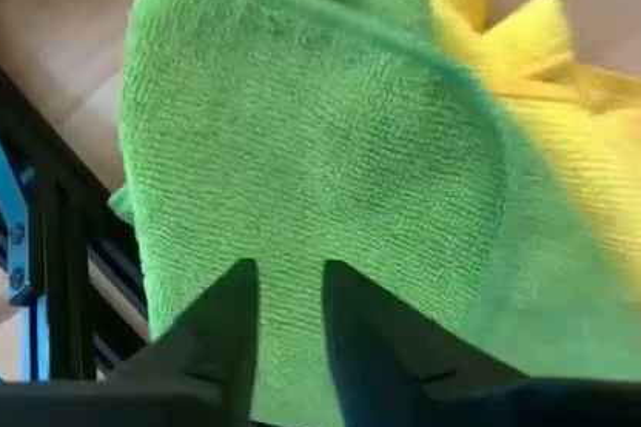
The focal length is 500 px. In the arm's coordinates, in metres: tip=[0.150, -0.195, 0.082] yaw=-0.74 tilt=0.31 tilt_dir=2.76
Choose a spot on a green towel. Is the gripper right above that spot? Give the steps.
Green towel: at (339, 148)
Going straight down, the gripper lands at: (320, 221)
Offset right in the picture: about 0.004 m
Offset up in the picture: about 0.020 m
Picture right, in the arm's axes = (cos(yaw), sin(yaw)) = (cos(-0.74), sin(-0.74)) = (0.738, -0.674)
Picture up, in the arm's axes = (-sin(yaw), cos(yaw)) = (0.674, 0.738)
Move = offset right * picture right + offset up * picture up = 0.004 * (0.738, -0.674) + 0.020 * (0.674, 0.738) = (0.016, 0.012) m
Goal = tip + move = (0.150, -0.195) + (0.016, 0.012) = (0.166, -0.183) m
Distance to move = sqrt(0.016^2 + 0.012^2) = 0.02000 m
Lined up (within 0.02 m)? 0.02000 >= 0.02, so no
